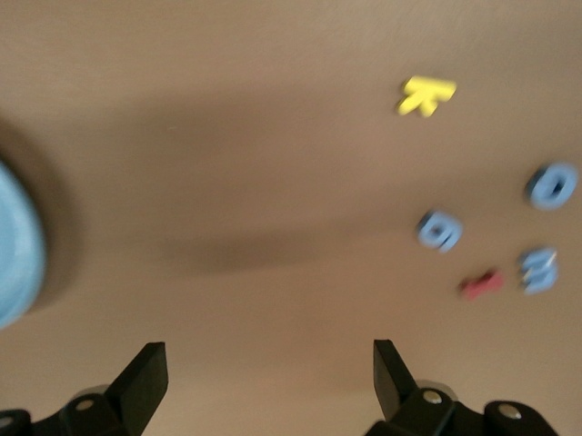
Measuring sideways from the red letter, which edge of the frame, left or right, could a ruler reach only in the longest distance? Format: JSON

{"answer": "left"}

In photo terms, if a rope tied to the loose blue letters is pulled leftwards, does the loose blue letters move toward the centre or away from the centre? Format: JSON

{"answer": "toward the centre"}

